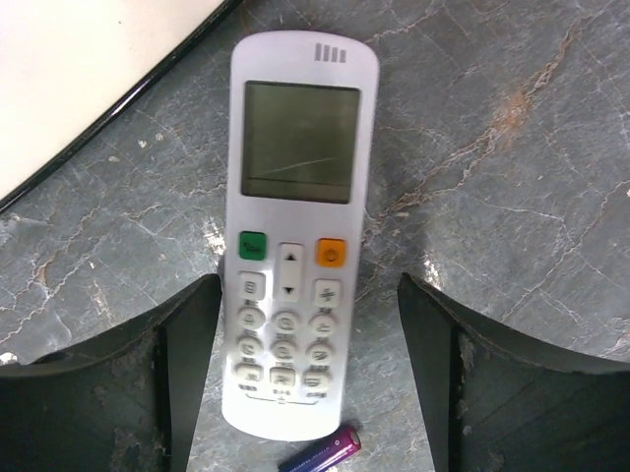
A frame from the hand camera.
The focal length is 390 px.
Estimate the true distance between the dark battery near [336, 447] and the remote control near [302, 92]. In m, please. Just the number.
0.142
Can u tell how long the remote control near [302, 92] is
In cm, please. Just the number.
14.4
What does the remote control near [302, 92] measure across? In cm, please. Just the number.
4.5
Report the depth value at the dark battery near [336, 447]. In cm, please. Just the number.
16.3
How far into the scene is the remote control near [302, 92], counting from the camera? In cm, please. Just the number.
11.8
